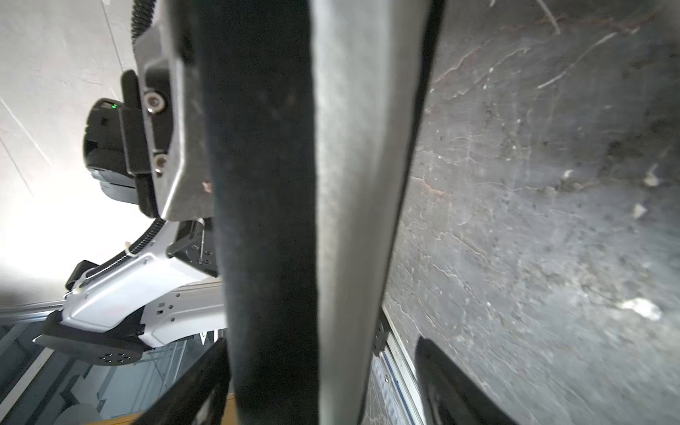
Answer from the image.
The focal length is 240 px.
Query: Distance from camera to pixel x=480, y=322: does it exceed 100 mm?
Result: Yes.
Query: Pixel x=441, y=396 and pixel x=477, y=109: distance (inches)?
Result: 6.9 in.
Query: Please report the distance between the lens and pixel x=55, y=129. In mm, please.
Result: 479 mm.
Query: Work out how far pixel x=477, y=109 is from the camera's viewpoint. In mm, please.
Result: 175 mm.
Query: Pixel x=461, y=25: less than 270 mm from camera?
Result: Yes.
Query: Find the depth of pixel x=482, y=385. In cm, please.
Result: 18.6 cm.
